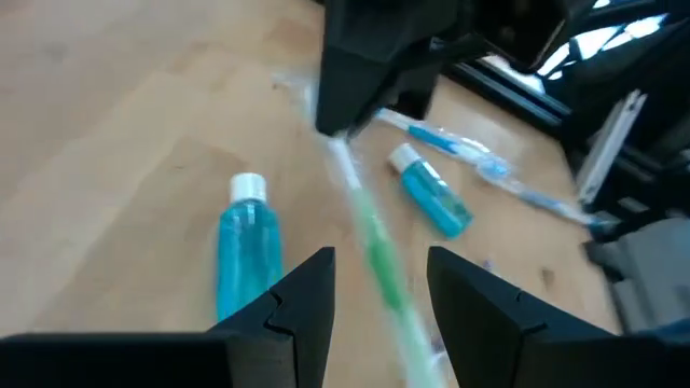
Estimate the left/right move needed to align the gripper with the white cap at column 248, row 182.
a. left 2.9 inches
b. right 2.9 inches
Answer: a
How far should the end effector advance along its axis to be level with the white cap at column 248, row 182?
a. 2.2 inches
b. 4.4 inches
Answer: b
